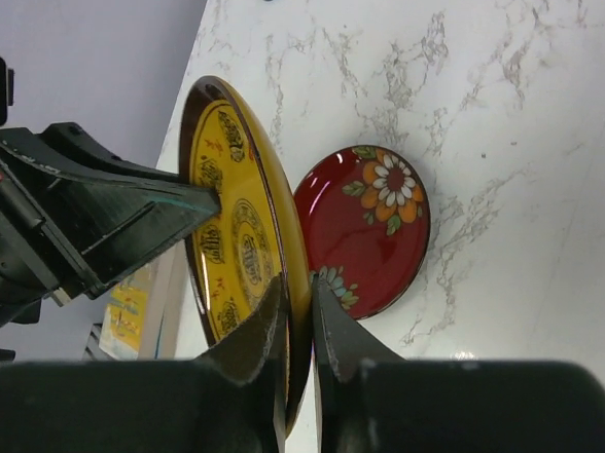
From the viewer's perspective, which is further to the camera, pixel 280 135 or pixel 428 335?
pixel 280 135

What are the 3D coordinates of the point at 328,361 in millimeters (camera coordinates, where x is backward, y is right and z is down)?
(-74, 5, 25)

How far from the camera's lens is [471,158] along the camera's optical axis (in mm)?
318

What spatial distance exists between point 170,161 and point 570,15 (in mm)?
535

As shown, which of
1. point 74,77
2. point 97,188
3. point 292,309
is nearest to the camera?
point 292,309

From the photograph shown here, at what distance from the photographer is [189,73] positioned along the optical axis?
2.117 ft

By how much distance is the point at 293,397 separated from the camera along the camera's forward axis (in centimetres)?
11.6

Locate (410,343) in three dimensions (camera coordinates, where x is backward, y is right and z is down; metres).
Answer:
(-0.325, 0.087, 0.095)

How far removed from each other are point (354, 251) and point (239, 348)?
0.29 m

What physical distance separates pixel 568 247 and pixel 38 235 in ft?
1.07

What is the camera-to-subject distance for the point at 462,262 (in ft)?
1.01

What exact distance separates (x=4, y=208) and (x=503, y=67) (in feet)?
1.15

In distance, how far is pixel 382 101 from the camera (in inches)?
15.18

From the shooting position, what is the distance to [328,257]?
0.38 metres

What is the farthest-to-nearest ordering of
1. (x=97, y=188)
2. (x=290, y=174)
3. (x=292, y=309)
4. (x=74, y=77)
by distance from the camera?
(x=74, y=77) > (x=290, y=174) > (x=97, y=188) > (x=292, y=309)

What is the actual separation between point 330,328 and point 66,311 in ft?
2.39

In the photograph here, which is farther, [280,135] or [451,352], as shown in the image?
[280,135]

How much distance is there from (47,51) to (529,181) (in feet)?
2.06

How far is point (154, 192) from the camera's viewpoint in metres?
0.21

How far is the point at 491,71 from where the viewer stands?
1.050 feet

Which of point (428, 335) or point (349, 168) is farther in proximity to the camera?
point (349, 168)

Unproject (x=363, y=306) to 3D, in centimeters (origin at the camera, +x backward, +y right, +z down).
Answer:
(-34.0, 5.2, 6.8)

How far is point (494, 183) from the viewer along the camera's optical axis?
303mm
